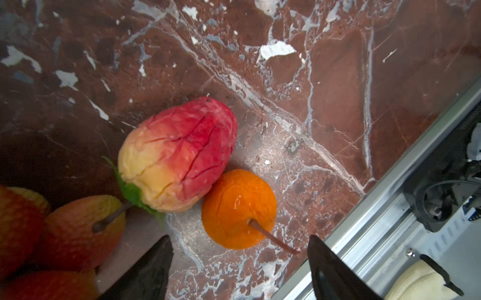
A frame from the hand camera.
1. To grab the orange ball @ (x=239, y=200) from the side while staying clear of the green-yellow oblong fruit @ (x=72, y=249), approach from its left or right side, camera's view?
Right
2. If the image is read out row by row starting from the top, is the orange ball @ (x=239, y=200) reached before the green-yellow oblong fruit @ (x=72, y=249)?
Yes
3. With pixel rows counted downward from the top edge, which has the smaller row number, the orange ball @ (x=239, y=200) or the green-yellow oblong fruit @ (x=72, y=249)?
The orange ball
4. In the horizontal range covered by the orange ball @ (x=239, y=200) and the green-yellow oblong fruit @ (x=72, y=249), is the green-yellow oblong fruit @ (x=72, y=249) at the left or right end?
Left
